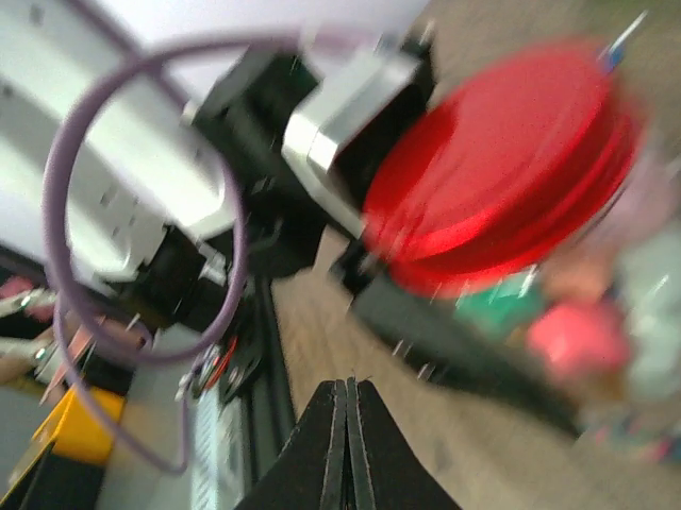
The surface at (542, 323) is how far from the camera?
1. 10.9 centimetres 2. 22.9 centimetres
1. 10.9 centimetres
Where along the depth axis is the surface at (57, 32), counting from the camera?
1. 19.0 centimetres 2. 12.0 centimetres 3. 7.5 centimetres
1. 19.0 centimetres
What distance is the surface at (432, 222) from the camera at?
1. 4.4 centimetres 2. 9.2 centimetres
2. 9.2 centimetres
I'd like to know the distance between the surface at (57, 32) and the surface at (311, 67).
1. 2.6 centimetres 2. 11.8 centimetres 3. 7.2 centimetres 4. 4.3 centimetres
2. 11.8 centimetres
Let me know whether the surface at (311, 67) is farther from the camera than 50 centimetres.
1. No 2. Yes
1. No
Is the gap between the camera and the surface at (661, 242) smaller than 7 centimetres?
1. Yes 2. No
2. No
